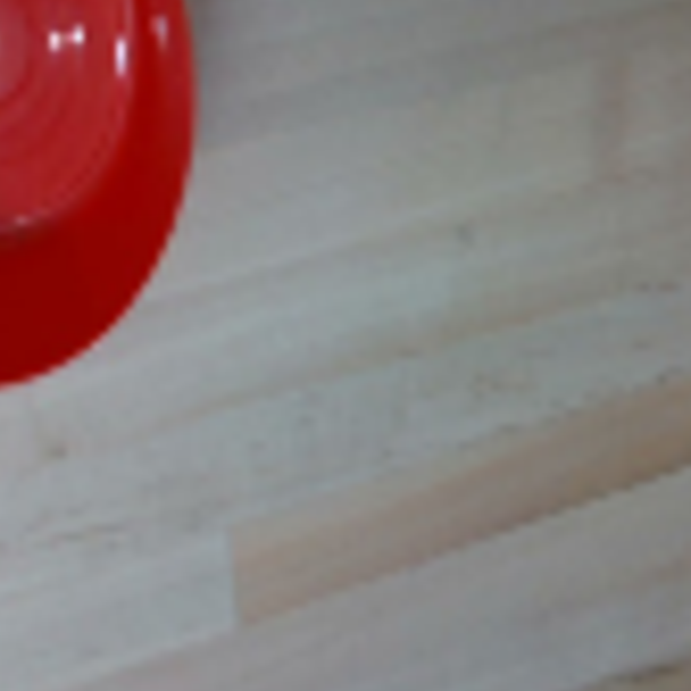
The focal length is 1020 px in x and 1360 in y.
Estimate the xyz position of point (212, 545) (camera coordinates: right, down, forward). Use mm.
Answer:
(-52, 58, 407)

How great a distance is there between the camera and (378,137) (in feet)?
1.24

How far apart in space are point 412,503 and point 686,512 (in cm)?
13.5

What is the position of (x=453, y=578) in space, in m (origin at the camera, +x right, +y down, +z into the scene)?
(0.047, 0.075, 0.442)

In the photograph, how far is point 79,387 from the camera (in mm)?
376

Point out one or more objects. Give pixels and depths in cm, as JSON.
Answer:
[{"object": "red disc", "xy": [12, 87], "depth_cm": 34.5}]

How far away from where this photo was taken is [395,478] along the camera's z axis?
420 millimetres

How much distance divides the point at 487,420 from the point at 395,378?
0.04 meters

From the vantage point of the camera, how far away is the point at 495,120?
0.39m

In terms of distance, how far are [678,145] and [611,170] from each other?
30 millimetres

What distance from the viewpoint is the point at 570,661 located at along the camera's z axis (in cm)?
47.4

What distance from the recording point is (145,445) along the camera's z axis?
0.39 metres

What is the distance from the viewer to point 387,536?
42.7 centimetres

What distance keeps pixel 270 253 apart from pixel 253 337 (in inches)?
0.98

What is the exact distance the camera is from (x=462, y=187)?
1.283 feet
